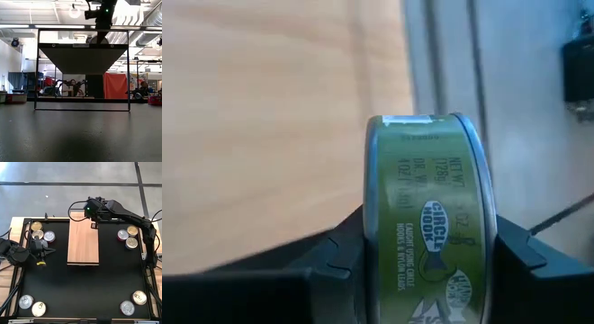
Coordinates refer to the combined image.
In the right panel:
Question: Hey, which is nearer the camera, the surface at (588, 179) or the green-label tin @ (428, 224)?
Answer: The green-label tin @ (428, 224).

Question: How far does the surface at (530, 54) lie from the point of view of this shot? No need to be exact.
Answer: 204 cm.

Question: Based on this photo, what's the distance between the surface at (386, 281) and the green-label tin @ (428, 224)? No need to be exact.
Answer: 2 cm.

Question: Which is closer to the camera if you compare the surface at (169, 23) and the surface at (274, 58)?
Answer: The surface at (169, 23).

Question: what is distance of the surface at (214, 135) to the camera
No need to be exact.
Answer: 17 cm.

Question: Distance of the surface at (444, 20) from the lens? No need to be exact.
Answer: 159 cm.

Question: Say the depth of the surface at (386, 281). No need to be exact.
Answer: 7 cm.

